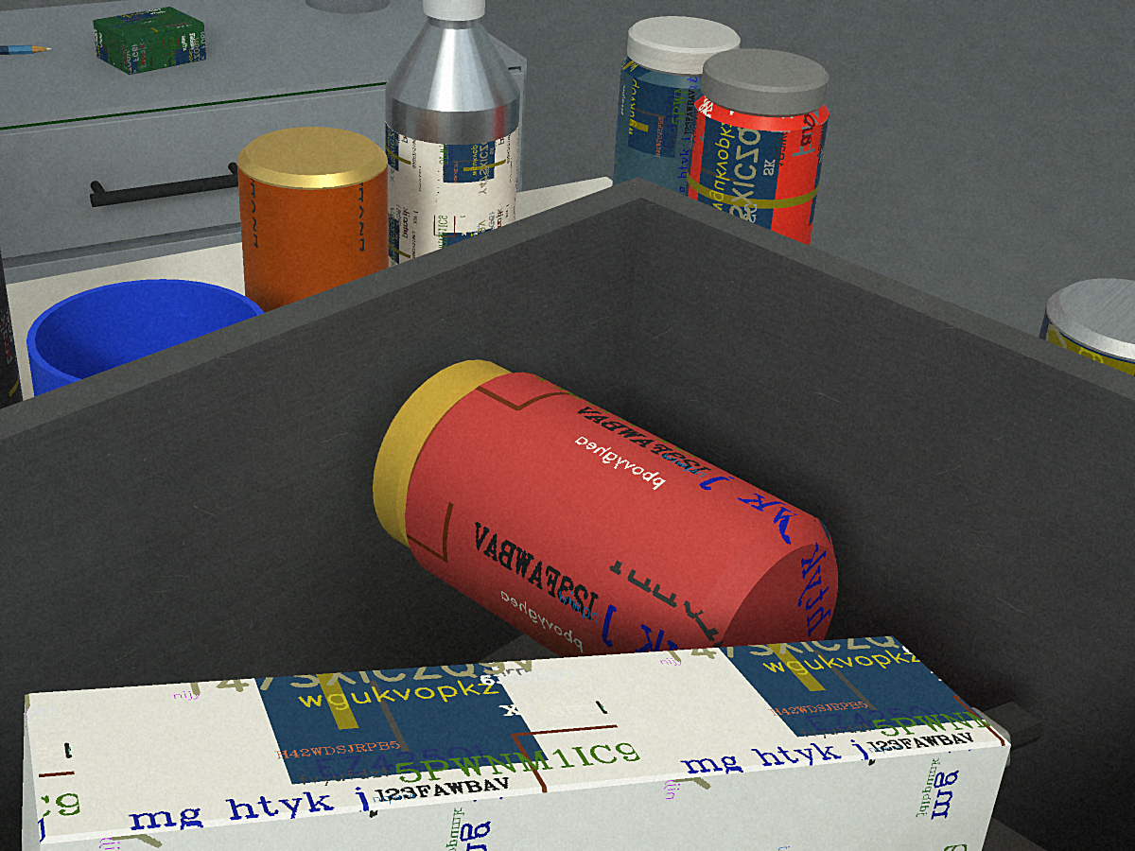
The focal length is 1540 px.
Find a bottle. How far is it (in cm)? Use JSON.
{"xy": [449, 134], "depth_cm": 75.1}
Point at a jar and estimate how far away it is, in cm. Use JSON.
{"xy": [593, 523], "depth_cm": 41.4}
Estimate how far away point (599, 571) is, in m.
0.409
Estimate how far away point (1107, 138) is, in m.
3.001
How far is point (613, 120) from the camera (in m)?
2.938
